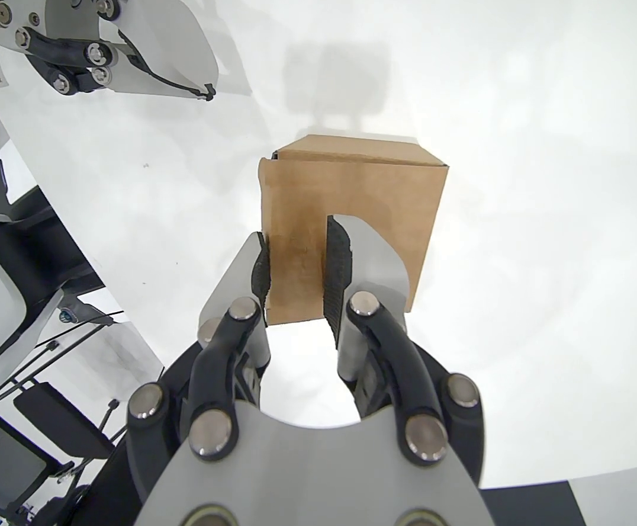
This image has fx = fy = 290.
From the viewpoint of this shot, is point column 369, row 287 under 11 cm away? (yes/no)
yes
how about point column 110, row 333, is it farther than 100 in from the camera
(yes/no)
no
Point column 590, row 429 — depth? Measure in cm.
~28.8 cm
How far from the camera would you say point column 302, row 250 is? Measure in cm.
~11.9 cm
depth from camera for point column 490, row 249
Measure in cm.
~22.0 cm
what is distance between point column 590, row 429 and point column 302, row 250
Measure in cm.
~39.3 cm
